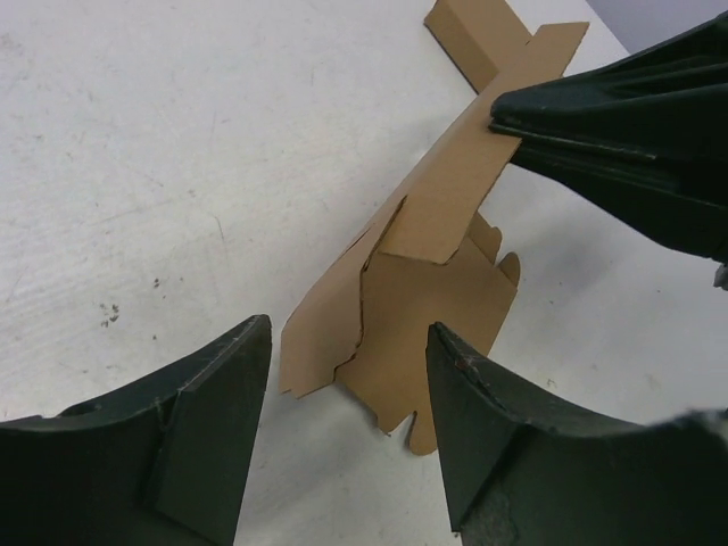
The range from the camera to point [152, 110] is 10.4 inches.
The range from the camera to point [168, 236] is 9.4 inches.
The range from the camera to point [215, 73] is 11.5 inches.
